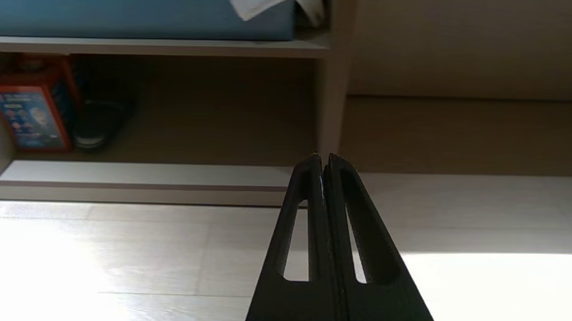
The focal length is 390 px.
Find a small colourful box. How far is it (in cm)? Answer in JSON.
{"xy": [30, 94], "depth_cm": 88.3}
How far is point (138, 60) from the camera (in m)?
1.244
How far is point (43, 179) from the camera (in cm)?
93.3
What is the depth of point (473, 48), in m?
1.211
